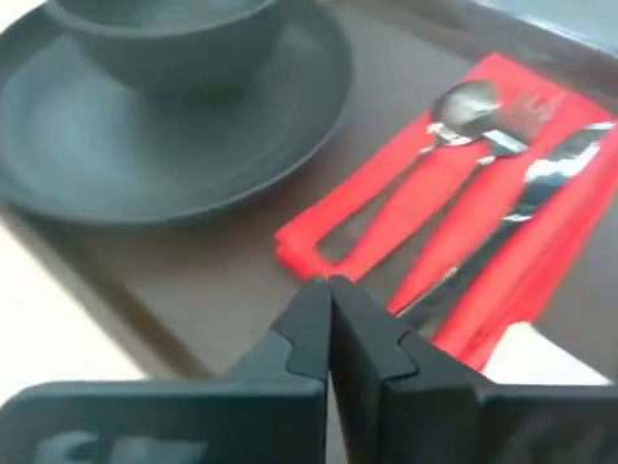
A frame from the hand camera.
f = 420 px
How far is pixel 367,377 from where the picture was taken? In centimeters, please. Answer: 6.9 centimeters
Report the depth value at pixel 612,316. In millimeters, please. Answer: 211 millimeters
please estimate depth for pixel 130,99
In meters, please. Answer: 0.295 meters
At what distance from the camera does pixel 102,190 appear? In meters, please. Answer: 0.252 meters
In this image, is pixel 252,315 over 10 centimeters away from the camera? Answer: yes
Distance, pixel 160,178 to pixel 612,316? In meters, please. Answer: 0.262 meters
